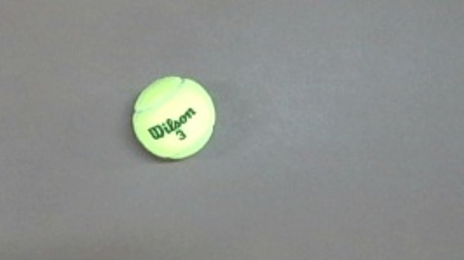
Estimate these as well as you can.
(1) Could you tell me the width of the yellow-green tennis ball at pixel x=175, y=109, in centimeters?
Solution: 6.7 cm
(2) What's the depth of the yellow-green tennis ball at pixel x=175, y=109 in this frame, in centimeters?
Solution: 53.7 cm
